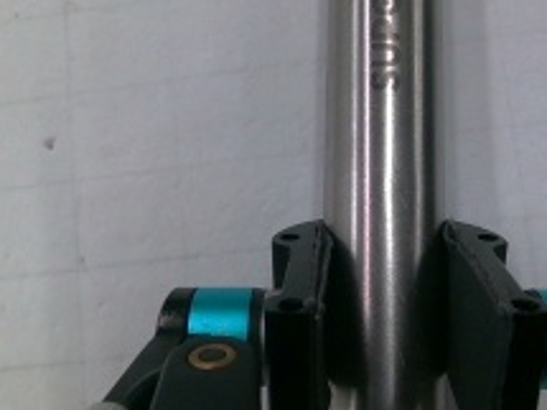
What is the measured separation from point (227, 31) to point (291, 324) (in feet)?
0.262

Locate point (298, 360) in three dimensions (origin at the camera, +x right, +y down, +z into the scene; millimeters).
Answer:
(3, 20, 70)

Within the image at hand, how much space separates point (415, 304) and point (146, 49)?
8.5cm

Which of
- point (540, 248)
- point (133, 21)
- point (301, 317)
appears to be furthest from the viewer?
point (133, 21)

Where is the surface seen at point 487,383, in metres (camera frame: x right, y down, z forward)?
(0.028, 0.023, 0.068)

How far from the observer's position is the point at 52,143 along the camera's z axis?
0.130 meters

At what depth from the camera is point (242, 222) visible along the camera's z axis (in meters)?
0.119

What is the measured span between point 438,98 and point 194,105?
5.6cm

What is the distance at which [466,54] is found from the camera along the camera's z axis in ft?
0.384

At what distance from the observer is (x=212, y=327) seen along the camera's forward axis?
76mm

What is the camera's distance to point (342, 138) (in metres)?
0.093

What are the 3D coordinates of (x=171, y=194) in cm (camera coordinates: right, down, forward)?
(-2.2, -0.2, 12.3)

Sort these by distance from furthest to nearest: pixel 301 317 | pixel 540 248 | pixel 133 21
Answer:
pixel 133 21
pixel 540 248
pixel 301 317

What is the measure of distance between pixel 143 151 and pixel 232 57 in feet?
0.094

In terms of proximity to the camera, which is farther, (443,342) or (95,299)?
(95,299)

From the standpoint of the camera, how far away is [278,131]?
0.398 ft

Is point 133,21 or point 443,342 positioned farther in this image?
point 133,21

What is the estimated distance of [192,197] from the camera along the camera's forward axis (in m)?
0.122

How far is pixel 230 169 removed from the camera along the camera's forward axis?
0.399 feet

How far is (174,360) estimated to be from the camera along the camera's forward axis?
68 millimetres

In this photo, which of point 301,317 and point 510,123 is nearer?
point 301,317

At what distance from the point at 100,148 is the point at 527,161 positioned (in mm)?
92

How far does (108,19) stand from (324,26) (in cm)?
4.9
